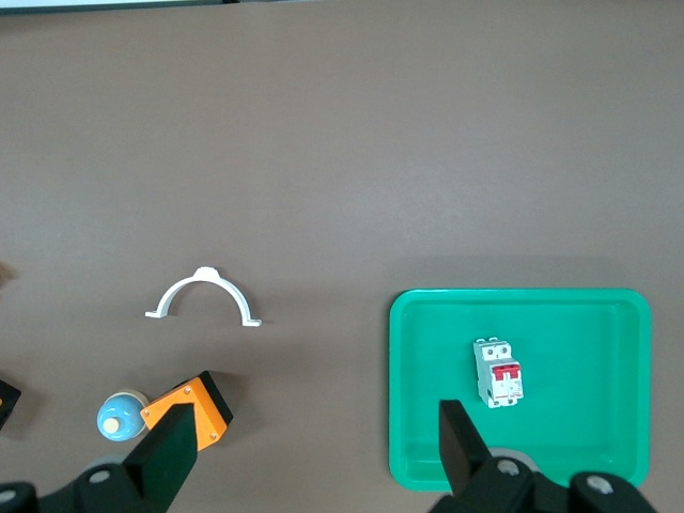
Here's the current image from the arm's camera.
(1) How far away does the tray at column 398, row 386 sit from the point where this was shot?
Solution: 52.6cm
